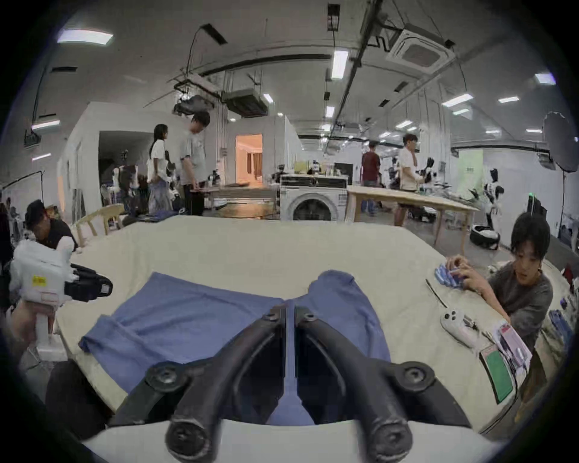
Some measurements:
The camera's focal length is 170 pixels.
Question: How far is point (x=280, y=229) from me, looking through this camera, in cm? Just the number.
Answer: 94.7

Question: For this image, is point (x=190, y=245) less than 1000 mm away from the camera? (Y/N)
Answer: Y.

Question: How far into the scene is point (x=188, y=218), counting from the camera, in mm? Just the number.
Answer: 1129

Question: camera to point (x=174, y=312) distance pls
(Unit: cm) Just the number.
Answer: 31.9

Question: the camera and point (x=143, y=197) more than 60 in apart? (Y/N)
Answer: Y.

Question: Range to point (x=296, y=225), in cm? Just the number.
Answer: 101.6

